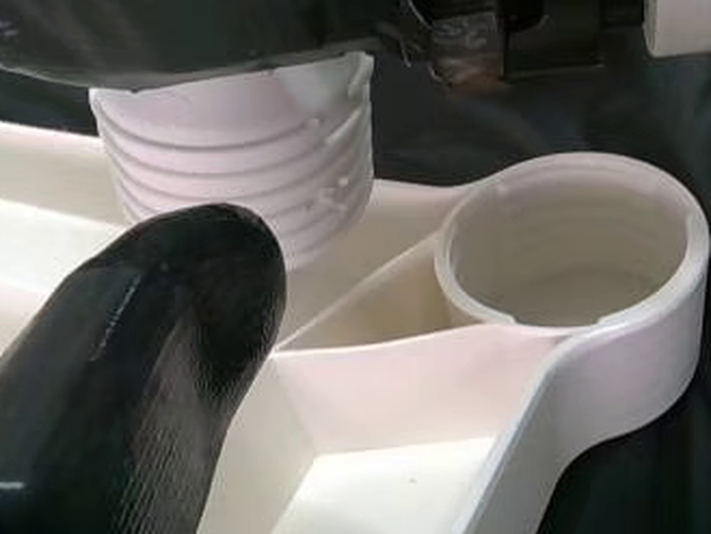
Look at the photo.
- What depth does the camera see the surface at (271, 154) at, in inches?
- roughly 5.7 in
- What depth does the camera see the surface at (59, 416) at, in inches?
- roughly 2.5 in
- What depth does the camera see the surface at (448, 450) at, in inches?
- roughly 6.7 in
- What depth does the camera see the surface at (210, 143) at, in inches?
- roughly 5.6 in
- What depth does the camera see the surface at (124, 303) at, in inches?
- roughly 2.9 in
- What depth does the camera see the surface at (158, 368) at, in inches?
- roughly 2.8 in
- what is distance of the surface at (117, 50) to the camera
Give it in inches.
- roughly 4.3 in
